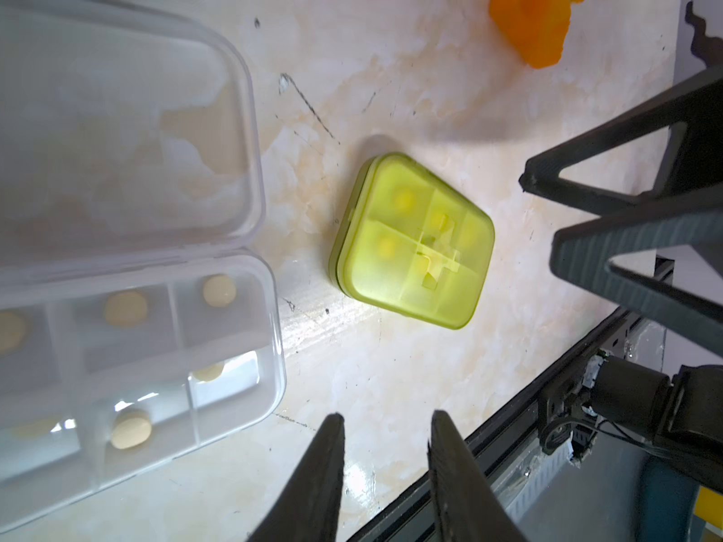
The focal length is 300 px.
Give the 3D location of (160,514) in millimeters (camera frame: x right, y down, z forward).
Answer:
(-80, 92, 130)

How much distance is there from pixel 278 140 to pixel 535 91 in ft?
0.67

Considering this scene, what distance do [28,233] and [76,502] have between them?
0.290 ft

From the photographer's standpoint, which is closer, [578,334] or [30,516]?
[30,516]

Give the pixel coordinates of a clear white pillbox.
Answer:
(111,328)

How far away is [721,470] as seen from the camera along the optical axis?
0.21 m

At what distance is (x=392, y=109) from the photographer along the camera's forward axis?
0.518 ft

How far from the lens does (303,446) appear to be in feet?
0.52

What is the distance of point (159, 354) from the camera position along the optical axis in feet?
0.40

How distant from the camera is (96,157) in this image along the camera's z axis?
0.340 feet

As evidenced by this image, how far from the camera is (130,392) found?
11.8cm

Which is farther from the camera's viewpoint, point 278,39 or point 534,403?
point 534,403

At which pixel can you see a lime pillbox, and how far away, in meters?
[411,240], 0.150 meters

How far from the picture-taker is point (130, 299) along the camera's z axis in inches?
4.48

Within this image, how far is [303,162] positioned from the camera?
13.8 centimetres

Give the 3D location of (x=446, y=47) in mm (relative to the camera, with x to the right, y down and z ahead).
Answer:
(50, -122, 170)

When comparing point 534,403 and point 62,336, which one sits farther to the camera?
point 534,403

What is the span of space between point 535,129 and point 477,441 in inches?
9.30

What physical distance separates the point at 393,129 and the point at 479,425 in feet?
0.72
